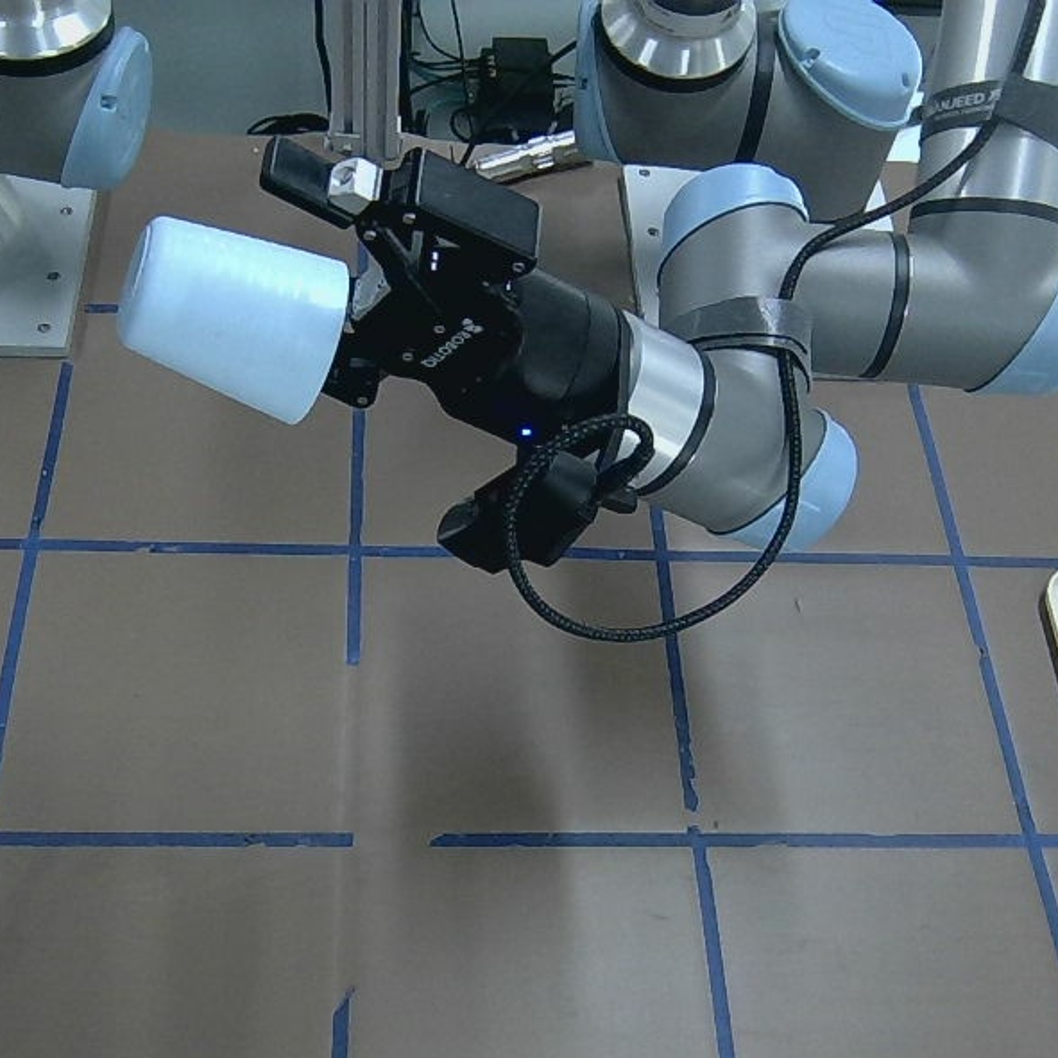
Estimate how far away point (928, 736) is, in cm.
91.1
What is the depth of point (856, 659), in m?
0.943
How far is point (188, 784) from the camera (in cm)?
86.7
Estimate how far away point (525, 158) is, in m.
1.177
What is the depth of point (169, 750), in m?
0.879
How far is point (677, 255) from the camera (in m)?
0.633
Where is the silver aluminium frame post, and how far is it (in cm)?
(366, 63), 110.9 cm
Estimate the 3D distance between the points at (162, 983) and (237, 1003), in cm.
5.0
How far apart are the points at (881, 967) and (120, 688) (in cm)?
56.3
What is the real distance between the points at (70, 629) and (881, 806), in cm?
60.4
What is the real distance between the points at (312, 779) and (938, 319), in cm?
49.3
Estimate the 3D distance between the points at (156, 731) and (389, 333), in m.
0.440
